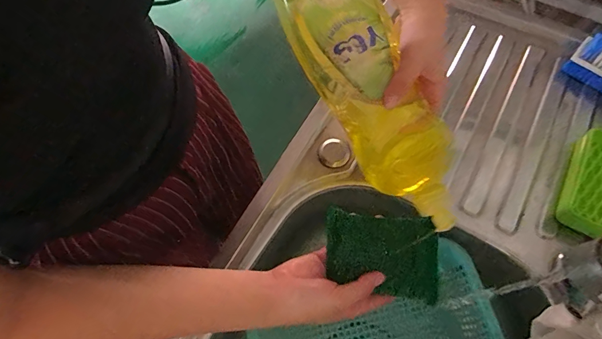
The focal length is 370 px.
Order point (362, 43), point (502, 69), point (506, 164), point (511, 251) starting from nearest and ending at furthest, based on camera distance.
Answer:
1. point (362, 43)
2. point (511, 251)
3. point (506, 164)
4. point (502, 69)

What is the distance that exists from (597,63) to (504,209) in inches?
9.14

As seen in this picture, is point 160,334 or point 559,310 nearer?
point 160,334

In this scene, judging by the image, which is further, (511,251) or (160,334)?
(511,251)

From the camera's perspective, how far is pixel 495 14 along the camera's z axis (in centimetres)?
53.7

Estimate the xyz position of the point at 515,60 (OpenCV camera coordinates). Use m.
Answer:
(0.300, -0.152, 0.517)

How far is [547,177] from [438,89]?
20.1cm

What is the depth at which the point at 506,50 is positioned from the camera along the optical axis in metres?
0.52

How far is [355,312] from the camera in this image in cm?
34.1

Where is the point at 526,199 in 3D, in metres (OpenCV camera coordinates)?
(0.253, 0.034, 0.415)

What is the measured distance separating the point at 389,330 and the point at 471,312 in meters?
0.11

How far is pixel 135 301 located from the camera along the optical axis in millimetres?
286

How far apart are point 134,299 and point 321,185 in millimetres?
226

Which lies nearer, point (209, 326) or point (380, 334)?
point (209, 326)

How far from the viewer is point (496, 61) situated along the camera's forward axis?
52.7cm

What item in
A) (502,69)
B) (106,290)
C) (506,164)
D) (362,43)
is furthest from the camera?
(502,69)

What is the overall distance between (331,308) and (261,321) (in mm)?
60

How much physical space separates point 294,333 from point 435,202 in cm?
26.3

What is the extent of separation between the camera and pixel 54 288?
264 millimetres

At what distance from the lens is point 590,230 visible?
0.38 meters

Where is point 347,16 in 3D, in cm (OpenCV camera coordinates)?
(4.1, -13.4, 32.4)

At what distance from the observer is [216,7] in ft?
5.87

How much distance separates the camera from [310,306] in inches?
12.30
